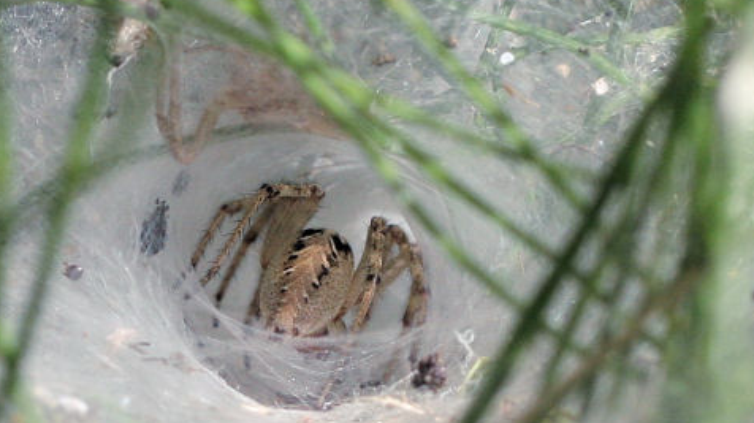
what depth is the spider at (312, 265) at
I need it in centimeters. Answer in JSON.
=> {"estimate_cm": 15.1}
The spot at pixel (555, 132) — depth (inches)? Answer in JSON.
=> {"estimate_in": 4.1}
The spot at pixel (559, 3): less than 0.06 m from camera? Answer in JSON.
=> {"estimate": false}
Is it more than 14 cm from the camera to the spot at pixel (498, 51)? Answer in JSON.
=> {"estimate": false}
